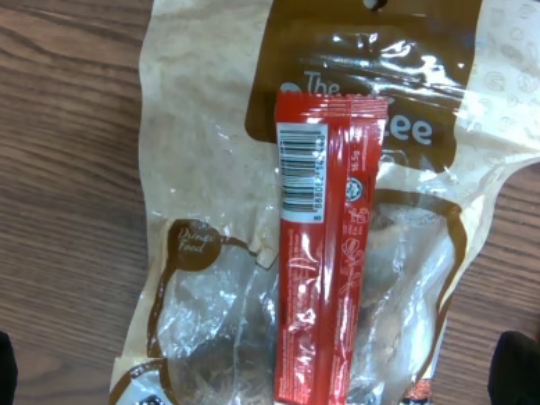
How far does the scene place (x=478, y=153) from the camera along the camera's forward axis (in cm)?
15.2

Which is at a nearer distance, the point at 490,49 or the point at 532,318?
the point at 490,49

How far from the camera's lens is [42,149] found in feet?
0.61

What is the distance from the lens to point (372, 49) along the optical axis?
5.89 inches

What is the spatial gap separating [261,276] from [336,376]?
0.05 meters

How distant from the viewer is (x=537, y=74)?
156mm

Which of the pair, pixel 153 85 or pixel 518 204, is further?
pixel 518 204

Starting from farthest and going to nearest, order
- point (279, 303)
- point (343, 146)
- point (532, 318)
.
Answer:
point (532, 318) > point (279, 303) > point (343, 146)

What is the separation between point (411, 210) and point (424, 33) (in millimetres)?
58

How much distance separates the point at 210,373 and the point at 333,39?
139 millimetres

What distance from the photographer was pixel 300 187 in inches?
5.73

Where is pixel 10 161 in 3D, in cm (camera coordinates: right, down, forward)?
(-11.2, -1.8, 18.8)

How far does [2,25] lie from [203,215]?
0.11 metres

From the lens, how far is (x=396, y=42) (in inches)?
5.89

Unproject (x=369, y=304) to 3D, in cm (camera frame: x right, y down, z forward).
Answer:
(3.6, 3.7, 16.7)

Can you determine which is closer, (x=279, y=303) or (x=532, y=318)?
(x=279, y=303)

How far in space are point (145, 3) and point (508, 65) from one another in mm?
130

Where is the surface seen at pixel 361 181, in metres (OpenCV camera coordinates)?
(0.029, -0.007, 0.145)

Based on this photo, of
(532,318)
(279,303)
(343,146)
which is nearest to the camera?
(343,146)

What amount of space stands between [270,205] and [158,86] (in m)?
0.06

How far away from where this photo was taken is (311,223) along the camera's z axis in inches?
5.91

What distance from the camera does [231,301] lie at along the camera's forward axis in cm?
18.2

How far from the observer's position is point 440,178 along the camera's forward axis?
151 millimetres
